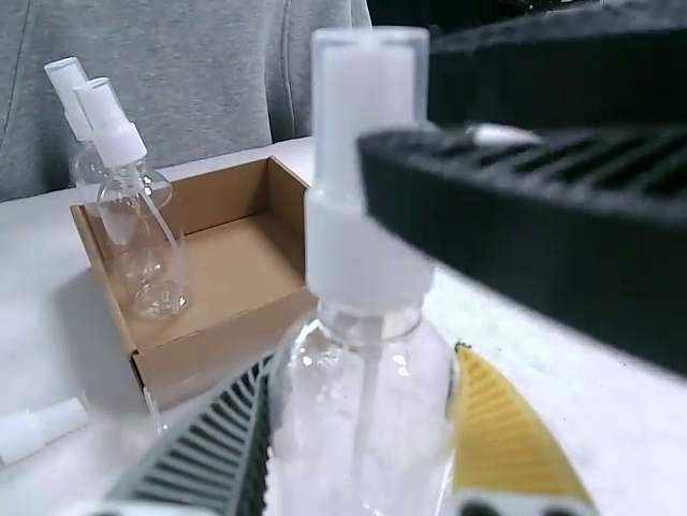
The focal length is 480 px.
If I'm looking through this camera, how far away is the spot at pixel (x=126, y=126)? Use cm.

25.7 centimeters.

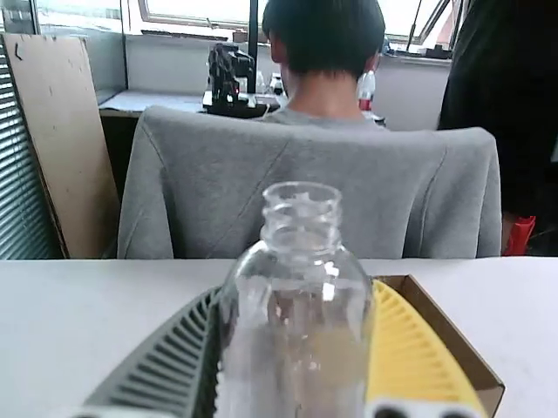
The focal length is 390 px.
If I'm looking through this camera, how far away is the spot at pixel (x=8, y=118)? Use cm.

85.5 centimeters.

